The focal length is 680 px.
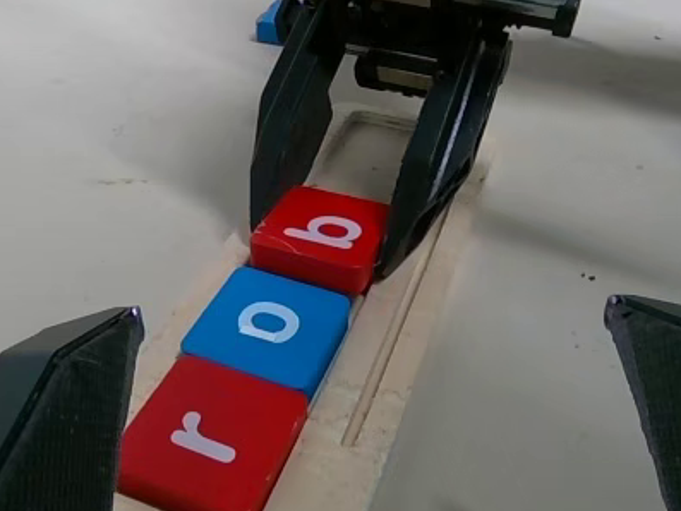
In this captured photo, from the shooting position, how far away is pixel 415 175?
16.5 centimetres

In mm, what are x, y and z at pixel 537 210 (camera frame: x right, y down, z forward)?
(54, -12, 189)

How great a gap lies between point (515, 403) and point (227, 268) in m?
0.072

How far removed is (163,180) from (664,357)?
0.144 meters

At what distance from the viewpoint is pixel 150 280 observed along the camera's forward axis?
0.164 m

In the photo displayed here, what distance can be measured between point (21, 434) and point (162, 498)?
0.052 m

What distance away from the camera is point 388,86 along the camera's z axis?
0.212m

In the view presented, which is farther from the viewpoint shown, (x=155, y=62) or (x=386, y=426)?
(x=155, y=62)

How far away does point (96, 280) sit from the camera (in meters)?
0.163

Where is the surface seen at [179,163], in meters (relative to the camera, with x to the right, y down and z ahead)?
(-0.047, -0.027, 0.199)

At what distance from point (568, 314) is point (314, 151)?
0.266 ft

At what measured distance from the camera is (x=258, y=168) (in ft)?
0.572

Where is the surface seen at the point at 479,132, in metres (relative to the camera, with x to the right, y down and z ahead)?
(0.036, -0.032, 0.179)

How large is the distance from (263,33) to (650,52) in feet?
0.534

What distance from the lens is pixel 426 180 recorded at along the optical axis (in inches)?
6.49

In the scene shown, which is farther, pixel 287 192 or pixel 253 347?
pixel 287 192

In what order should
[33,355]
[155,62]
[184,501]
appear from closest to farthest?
[33,355], [184,501], [155,62]

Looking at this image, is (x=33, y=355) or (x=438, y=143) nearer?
(x=33, y=355)

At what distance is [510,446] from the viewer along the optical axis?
0.130 meters

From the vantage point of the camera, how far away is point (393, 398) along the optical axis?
0.133 metres

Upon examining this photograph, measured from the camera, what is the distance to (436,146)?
0.167m

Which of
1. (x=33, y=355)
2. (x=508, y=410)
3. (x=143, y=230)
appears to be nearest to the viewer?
(x=33, y=355)

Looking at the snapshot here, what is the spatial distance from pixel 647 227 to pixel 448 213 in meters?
0.058
